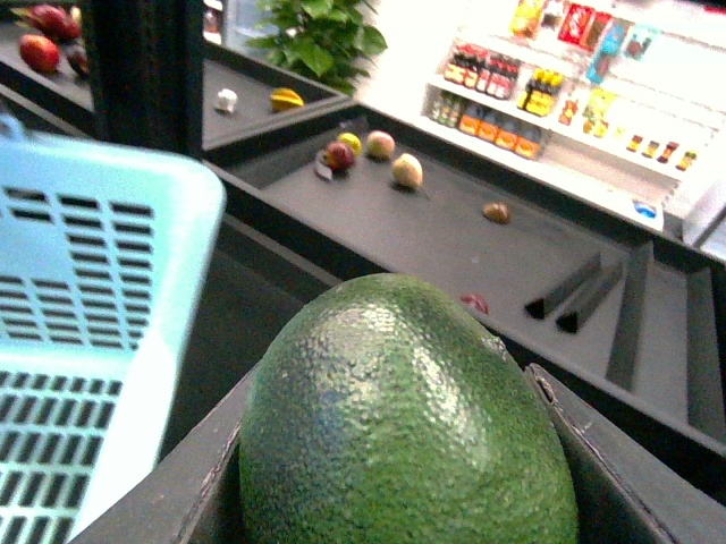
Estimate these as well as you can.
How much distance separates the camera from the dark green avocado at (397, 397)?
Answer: 0.063 m
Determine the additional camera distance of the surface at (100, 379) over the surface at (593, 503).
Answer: 0.310 m
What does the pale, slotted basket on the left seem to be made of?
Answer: It seems to be made of plastic.
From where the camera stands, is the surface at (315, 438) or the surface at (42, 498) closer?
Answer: the surface at (315, 438)
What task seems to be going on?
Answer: The gripper seems to be picking up or moving a piece of produce in a shop.
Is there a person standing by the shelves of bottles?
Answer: No, nobody is there.
